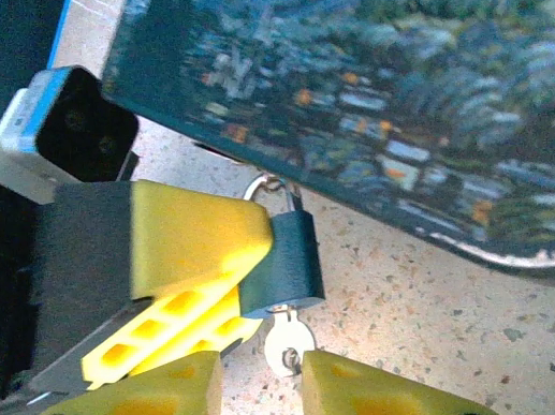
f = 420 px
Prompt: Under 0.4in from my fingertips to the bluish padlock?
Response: no

